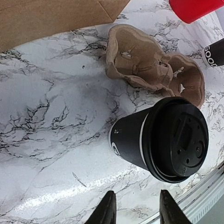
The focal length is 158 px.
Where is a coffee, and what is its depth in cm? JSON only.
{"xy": [161, 140], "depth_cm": 13.1}
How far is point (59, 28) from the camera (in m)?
0.180
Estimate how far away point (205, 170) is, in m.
0.370
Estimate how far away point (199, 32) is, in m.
0.432
